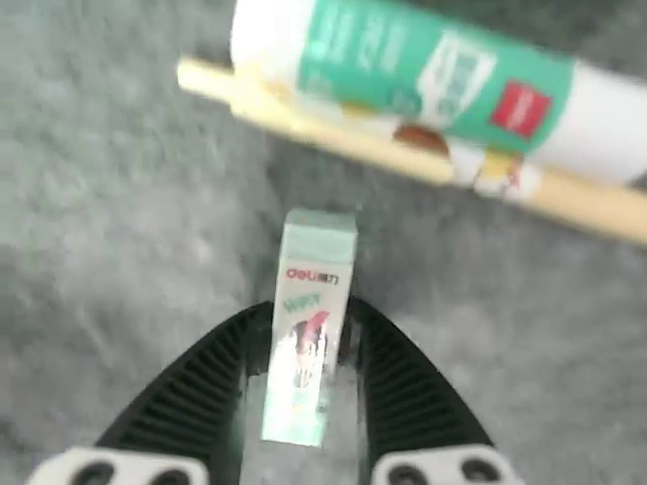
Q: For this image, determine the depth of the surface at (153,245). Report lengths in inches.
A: I'd estimate 4.6 in.
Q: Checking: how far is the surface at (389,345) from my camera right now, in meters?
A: I'd say 0.108 m.
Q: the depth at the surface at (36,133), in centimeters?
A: 10.6 cm or so.
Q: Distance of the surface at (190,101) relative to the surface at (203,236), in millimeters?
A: Around 33 mm.
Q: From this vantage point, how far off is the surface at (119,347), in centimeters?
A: 12.8 cm from the camera.
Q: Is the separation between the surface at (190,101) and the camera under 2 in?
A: Nope
